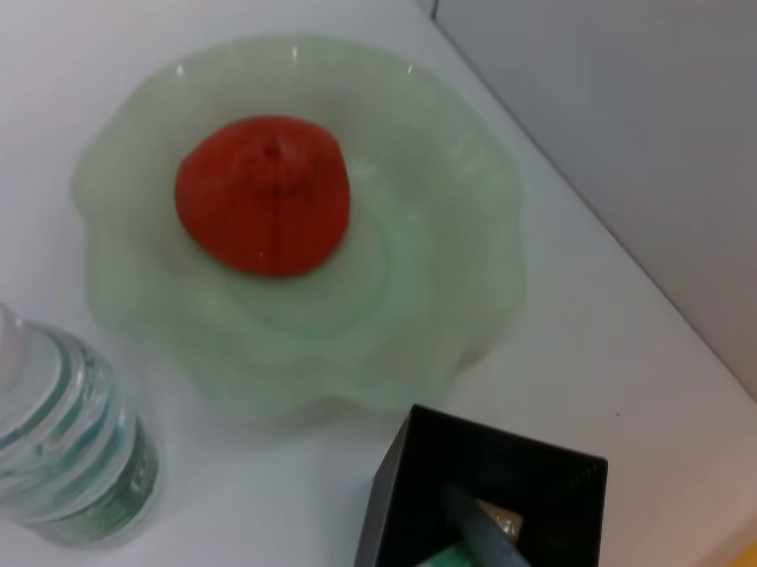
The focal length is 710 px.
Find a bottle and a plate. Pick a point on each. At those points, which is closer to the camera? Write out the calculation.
Bottle: pixel (72, 448), depth ≈ 22.4 cm
Plate: pixel (451, 236), depth ≈ 40.0 cm
Compare the depths: 22.4 < 40.0
Closer to the camera: bottle
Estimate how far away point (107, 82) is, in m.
0.433
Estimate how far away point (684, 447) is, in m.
0.377
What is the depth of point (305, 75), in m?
0.392
